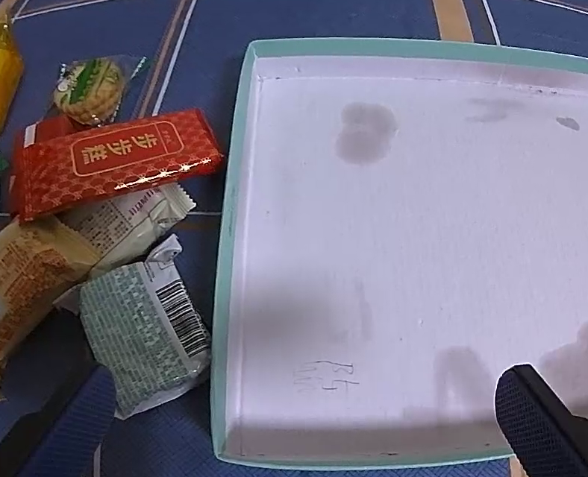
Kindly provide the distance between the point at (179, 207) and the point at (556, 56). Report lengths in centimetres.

The distance is about 25.8 cm.

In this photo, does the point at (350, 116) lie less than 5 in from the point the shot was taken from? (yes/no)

No.

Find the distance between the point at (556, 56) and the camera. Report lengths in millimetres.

Around 254 mm.

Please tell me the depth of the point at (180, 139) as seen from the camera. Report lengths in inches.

Its depth is about 9.4 in.

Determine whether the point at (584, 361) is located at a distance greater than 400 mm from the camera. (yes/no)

No.

